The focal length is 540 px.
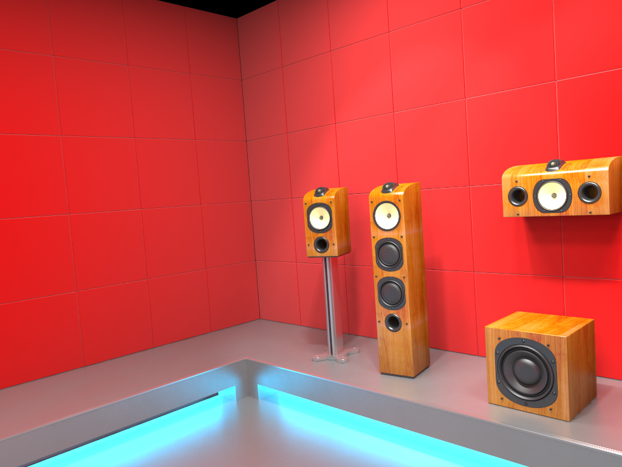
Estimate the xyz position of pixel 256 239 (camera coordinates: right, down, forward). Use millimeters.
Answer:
(-461, 54, 4519)

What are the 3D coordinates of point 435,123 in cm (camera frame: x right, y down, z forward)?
(74, -66, 323)

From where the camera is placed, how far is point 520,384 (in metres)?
2.38

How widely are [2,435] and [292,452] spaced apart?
136cm

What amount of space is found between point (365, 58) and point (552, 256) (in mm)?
1720

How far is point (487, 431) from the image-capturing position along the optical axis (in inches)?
90.7

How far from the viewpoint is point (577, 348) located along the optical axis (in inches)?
90.5

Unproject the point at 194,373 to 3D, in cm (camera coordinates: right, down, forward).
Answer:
(-69, 84, 321)

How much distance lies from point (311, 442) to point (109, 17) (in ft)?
9.89

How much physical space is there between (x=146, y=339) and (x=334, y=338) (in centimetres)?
143

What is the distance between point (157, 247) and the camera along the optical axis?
390 cm

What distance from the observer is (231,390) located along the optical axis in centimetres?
343

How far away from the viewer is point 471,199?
122 inches

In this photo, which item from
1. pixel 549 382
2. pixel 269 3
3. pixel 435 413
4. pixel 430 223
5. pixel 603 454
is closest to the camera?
pixel 603 454

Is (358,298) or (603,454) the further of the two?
(358,298)

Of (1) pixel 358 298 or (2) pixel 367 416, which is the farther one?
(1) pixel 358 298

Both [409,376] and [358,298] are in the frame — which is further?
[358,298]

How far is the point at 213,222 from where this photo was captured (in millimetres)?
4246

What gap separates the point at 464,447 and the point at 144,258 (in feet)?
8.12

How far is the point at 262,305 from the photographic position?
455cm

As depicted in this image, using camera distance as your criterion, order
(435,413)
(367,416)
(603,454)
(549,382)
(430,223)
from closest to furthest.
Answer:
(603,454) < (549,382) < (435,413) < (367,416) < (430,223)

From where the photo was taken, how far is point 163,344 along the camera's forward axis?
12.9 feet

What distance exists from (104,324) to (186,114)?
5.37ft
